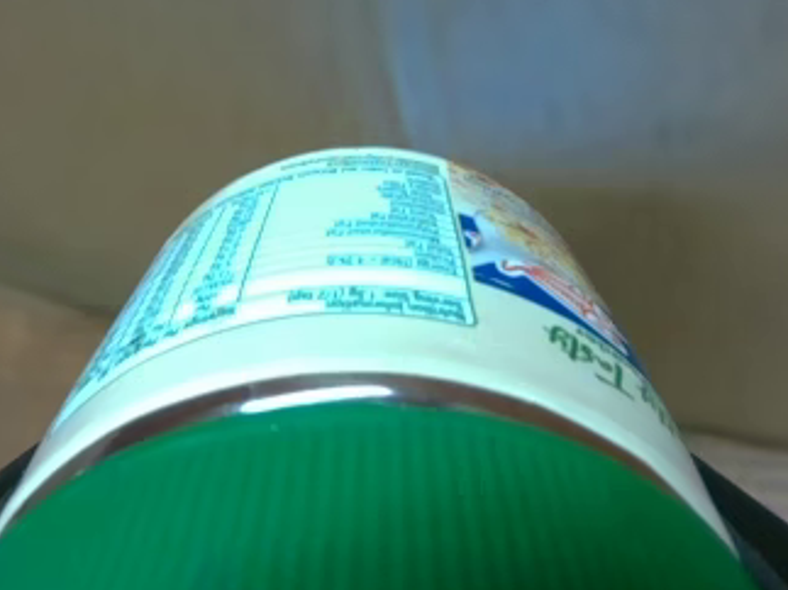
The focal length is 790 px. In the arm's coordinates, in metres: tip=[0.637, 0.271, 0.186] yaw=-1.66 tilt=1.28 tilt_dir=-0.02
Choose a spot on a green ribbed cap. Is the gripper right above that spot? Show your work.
Green ribbed cap: at (364, 518)
Going straight down, the gripper lands at: (370, 484)
Gap right in the image ≈ 0.008 m
Gap up in the image ≈ -0.021 m
Image right, in the arm's axes = (cos(yaw), sin(yaw)) = (cos(-1.66), sin(-1.66)) = (-0.089, -0.996)
Image up, in the arm's axes = (-sin(yaw), cos(yaw)) = (0.996, -0.089)
Move = gap right × image right + gap up × image up = 0.008 × (-0.089, -0.996) + (-0.021) × (0.996, -0.089) = (-0.022, -0.006) m
New position = tip + move = (0.637, 0.271) + (-0.022, -0.006) = (0.615, 0.265) m
Length of the move = √((-0.022)² + (-0.006)²) = 0.023 m
Lined up (within 0.02 m)? 0.023 ≥ 0.02, so no
